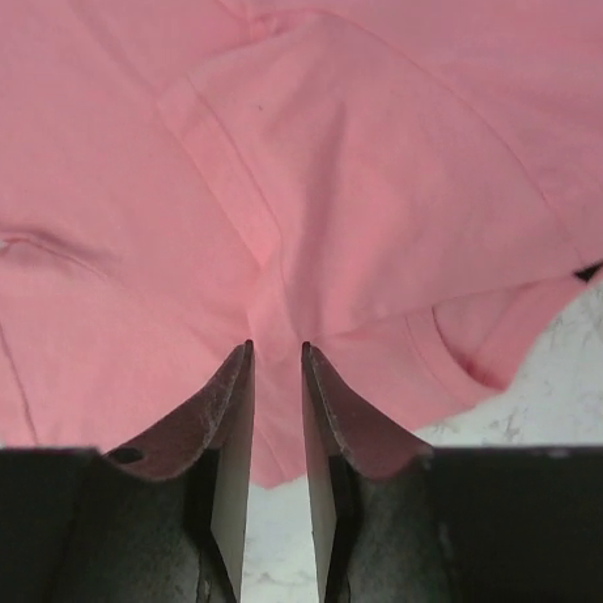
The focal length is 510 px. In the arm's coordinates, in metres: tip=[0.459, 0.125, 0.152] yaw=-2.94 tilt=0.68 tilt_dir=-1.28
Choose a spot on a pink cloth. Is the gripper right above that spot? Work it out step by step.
Pink cloth: at (370, 168)
Going straight down, the gripper lands at: (296, 281)
Gap right in the picture ~ 0.039 m
Gap up in the picture ~ 0.061 m
Picture right, in the arm's axes = (cos(yaw), sin(yaw)) = (cos(-2.94), sin(-2.94)) = (-0.980, -0.200)
Picture up, in the arm's axes = (-sin(yaw), cos(yaw)) = (0.200, -0.980)
Move = gap right * picture right + gap up * picture up = 0.039 * (-0.980, -0.200) + 0.061 * (0.200, -0.980) = (-0.026, -0.068) m
Target = tip + move = (0.459, 0.125) + (-0.026, -0.068) = (0.433, 0.057) m
Length of the move = sqrt((-0.026)**2 + (-0.068)**2) = 0.073 m
Lined up (within 0.02 m)? 0.073 >= 0.02, so no
